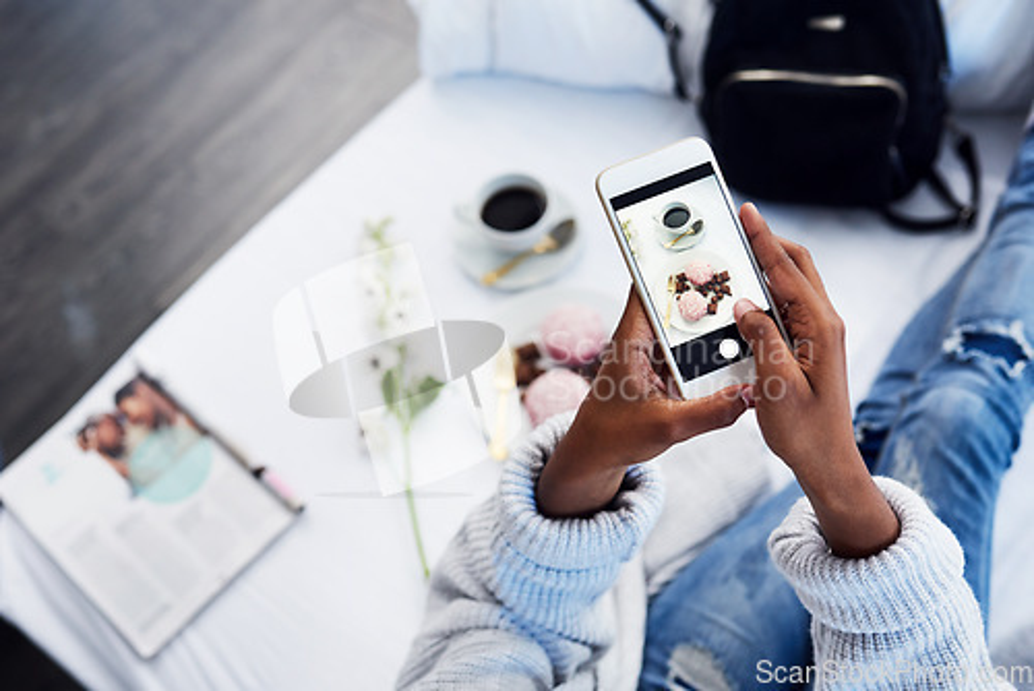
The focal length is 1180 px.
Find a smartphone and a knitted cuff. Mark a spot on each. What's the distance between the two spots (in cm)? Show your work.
Smartphone: at (687, 261), depth ≈ 75.3 cm
Knitted cuff: at (877, 576), depth ≈ 73.3 cm
Offset across the image ≈ 22.7 cm
Depth offset = 75.3 − 73.3 = 2.0 cm
Straight-line distance = √(offset across the image² + depth offset²) = √(22.7² + 2.0²) = 22.8 cm
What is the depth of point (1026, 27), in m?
1.100
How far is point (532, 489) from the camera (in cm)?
81.0
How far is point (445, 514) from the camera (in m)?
1.036
